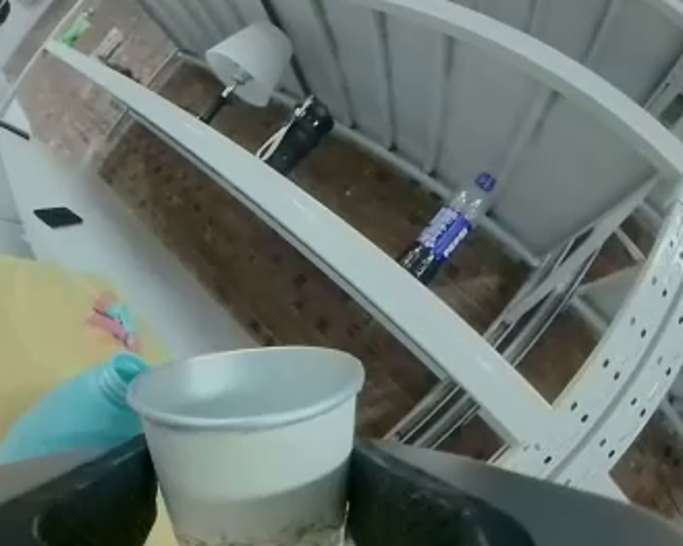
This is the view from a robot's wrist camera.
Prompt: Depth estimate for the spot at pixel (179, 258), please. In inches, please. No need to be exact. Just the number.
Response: 47

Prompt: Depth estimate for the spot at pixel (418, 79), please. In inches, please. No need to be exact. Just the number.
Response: 27

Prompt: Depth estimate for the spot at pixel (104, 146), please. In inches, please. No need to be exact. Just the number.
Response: 52

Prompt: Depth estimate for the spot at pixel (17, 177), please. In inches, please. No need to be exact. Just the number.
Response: 23

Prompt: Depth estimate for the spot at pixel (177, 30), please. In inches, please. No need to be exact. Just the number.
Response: 44

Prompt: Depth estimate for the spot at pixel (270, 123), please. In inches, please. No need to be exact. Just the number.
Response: 50

